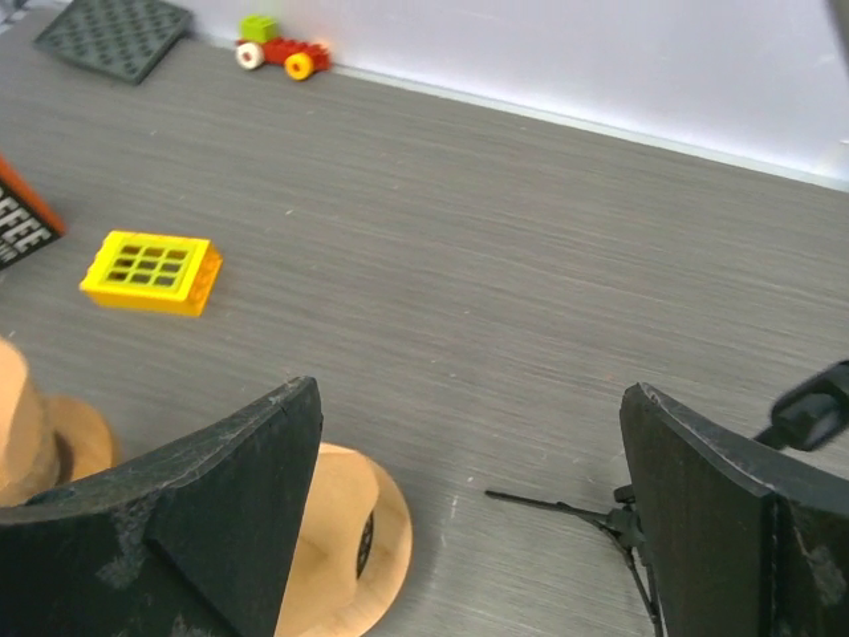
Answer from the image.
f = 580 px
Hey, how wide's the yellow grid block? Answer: 6.9 cm
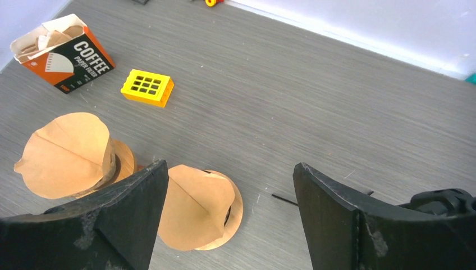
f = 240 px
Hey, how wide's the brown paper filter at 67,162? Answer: 11.0 cm
